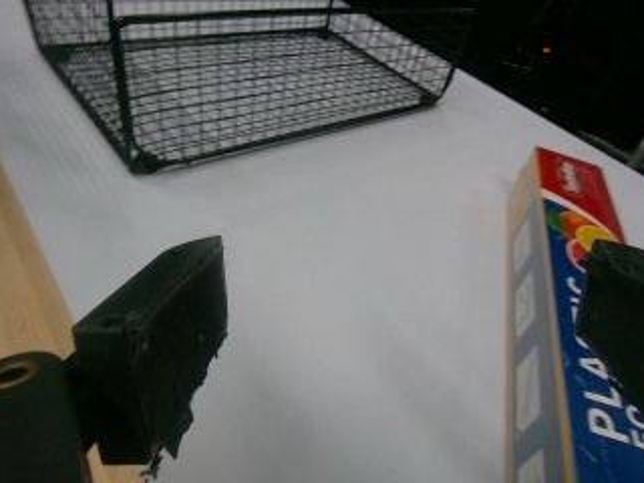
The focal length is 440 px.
> For this image, determine the depth of the point at (232, 252).
10.3 inches
> Can you tell how far the point at (339, 220) is from the camera?
11.7 inches
> How much more distant than the point at (53, 190) is the point at (97, 63)?
4.3 inches
> How far away from the viewer does the point at (331, 335) sit?
9.0 inches
> Measure the straight-line distance from the point at (331, 335) to the point at (232, 252).
3.1 inches
> Which is the more faraway one, the point at (391, 55) or the point at (129, 268)?
The point at (391, 55)
